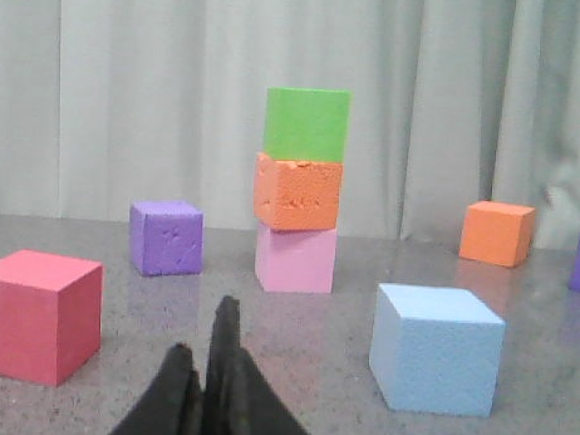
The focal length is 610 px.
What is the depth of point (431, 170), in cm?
76.4
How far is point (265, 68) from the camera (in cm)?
76.0
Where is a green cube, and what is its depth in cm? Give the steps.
Location: (306, 120)
Opposite edges: (305, 160), (308, 90)
Span in the image = sqrt((308 - 305)**2 + (160 - 90)**2) = 70 px
Physical span ~ 5.8 cm
Distance = focal length * physical span / span in the image = 610 * 5.8 / 70 = 50.5 cm
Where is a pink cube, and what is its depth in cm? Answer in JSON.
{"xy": [35, 302], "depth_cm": 35.9}
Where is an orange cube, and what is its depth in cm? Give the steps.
Location: (499, 228)
Opposite edges: (463, 227), (530, 238)
Span in the image = sqrt((530 - 463)**2 + (238 - 227)**2) = 68 px
Physical span ~ 7.5 cm
Distance = focal length * physical span / span in the image = 610 * 7.5 / 68 = 67.3 cm
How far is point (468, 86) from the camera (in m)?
0.740
